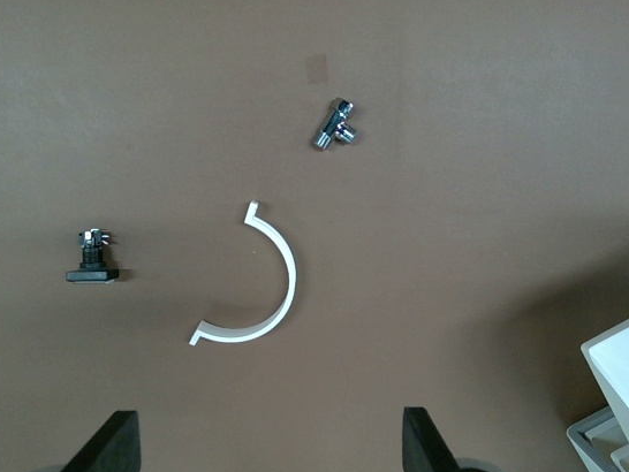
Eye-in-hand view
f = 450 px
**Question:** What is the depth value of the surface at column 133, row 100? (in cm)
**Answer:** Its depth is about 50.7 cm.

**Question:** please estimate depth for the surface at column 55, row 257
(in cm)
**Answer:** The camera is 54.0 cm from the surface at column 55, row 257.

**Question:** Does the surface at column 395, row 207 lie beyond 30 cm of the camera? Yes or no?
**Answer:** yes

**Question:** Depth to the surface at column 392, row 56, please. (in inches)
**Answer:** 19.8 in from the camera.

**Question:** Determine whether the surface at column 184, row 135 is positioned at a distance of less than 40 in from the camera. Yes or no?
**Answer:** yes

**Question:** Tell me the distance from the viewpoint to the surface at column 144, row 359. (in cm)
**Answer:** It's roughly 56.8 cm from the lens.

